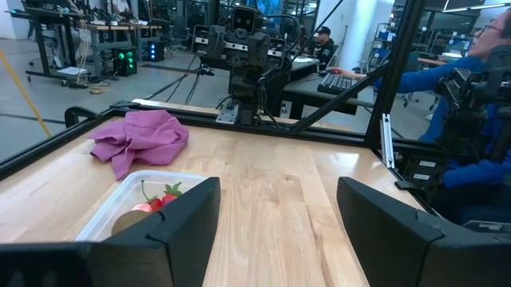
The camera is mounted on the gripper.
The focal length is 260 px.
Tell me whether the jaws would still fall short of the strawberry at column 155, row 202 once pushed 0.4 metres along their axis. True or false?
=> False.
Need to align with the strawberry at column 155, row 202: what's my horizontal and vertical correction? Report lengths in meters.
=> 0.156 left, then 0.146 down
